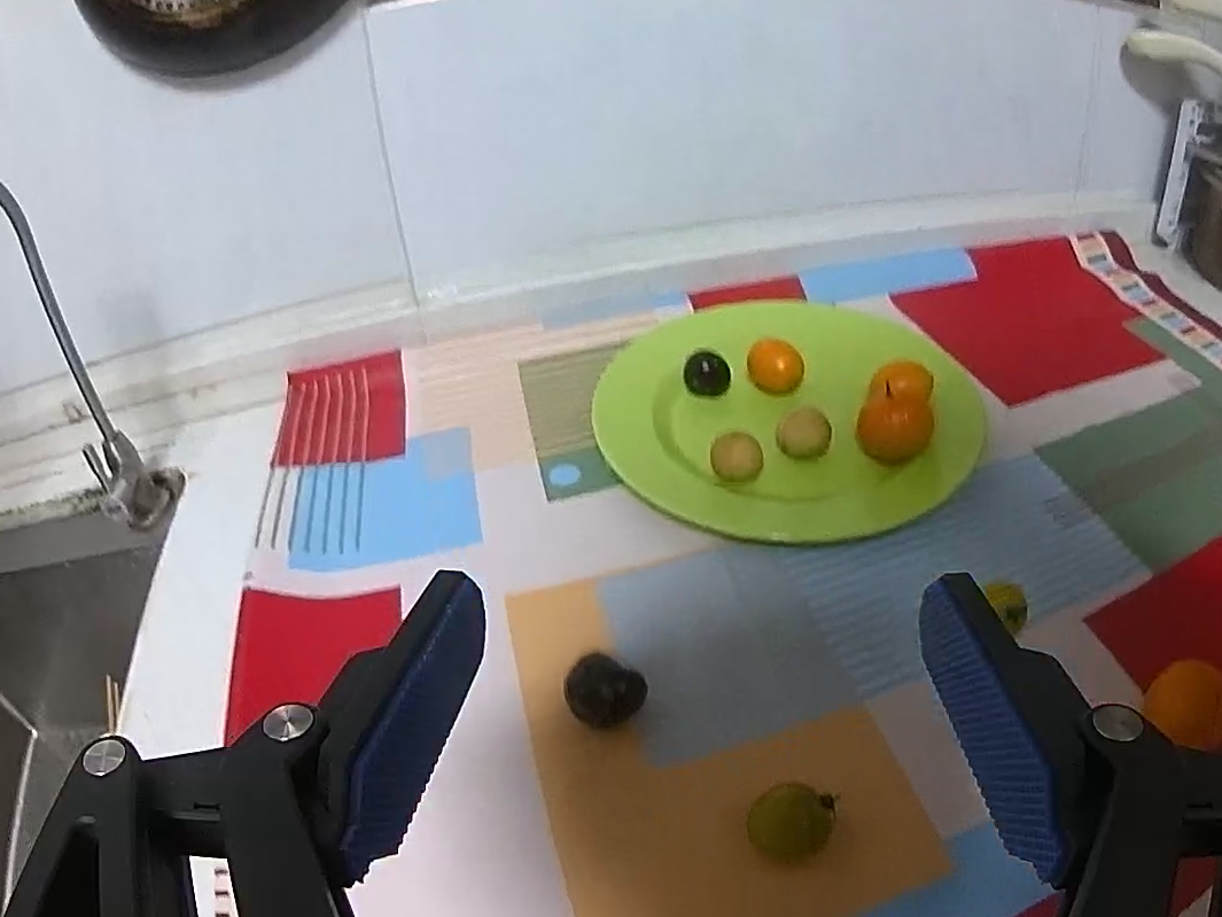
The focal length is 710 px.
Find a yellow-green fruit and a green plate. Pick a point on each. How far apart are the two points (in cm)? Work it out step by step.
Yellow-green fruit: pixel (789, 822), depth ~ 19.4 cm
Green plate: pixel (655, 433), depth ~ 37.6 cm
Gap across the image ~ 12.7 cm
Depth gap = 37.6 - 19.4 = 18.2 cm
Straight-line distance = sqrt(gap across the image**2 + depth gap**2) = sqrt(12.7**2 + 18.2**2) = 22.2 cm
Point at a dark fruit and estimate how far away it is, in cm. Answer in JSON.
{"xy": [605, 692], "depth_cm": 23.8}
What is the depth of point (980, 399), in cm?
37.8
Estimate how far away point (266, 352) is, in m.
0.418
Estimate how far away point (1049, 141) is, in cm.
54.6
